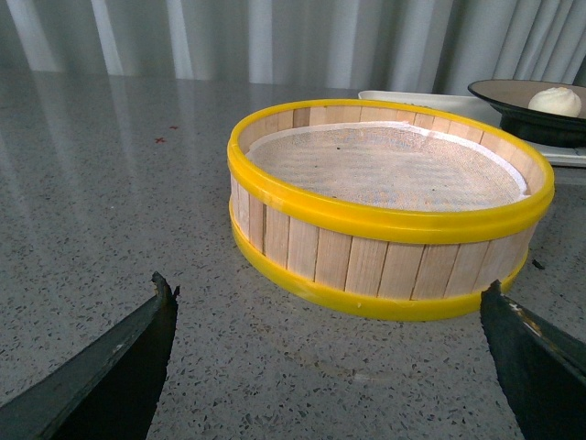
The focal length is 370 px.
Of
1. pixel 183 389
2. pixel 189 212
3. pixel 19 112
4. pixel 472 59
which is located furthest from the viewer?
pixel 472 59

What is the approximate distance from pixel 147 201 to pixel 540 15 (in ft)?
2.402

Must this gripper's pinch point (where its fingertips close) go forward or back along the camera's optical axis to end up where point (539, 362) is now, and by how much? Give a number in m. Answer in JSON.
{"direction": "back", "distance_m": 0.024}

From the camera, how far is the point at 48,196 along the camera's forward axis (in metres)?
0.299

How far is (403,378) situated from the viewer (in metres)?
0.172

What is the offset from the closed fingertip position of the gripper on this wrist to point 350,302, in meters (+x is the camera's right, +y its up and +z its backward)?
(0.023, -0.021, -0.099)

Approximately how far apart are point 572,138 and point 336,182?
342 millimetres

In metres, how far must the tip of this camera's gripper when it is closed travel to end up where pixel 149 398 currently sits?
0.049

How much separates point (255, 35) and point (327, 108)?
1.402 ft

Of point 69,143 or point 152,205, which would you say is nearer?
point 152,205

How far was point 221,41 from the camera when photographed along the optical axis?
2.312 feet

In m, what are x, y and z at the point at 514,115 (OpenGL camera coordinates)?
(0.268, 0.133, -0.438)

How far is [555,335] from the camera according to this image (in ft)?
0.259

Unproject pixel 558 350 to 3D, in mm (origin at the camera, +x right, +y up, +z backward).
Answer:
(54, -26, -74)

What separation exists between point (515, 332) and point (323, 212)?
10.6 cm

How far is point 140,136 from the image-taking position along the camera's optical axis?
42.9 cm

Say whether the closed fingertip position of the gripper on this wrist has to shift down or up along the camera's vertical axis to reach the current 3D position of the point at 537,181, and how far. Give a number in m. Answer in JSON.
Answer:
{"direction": "up", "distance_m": 0.050}

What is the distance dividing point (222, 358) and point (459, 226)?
0.130 meters

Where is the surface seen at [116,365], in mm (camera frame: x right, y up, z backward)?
(-34, -27, -70)

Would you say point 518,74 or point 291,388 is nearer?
point 291,388

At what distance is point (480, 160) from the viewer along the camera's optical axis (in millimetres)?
305

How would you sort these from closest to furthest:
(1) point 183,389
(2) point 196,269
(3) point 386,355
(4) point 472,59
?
(1) point 183,389 → (3) point 386,355 → (2) point 196,269 → (4) point 472,59

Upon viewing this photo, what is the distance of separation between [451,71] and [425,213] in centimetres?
67.3

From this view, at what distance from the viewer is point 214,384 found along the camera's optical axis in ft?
0.539

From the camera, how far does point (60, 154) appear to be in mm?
373

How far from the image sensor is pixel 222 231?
0.269 meters

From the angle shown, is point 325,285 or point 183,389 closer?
point 183,389
